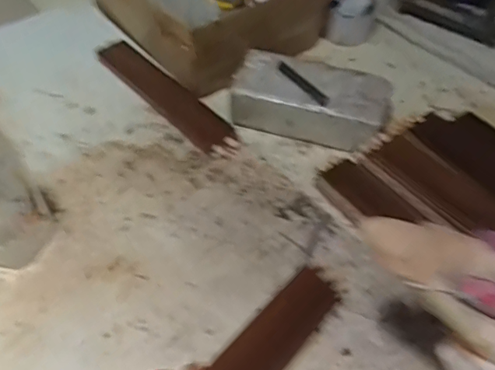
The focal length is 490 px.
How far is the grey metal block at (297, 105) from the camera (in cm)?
68.0
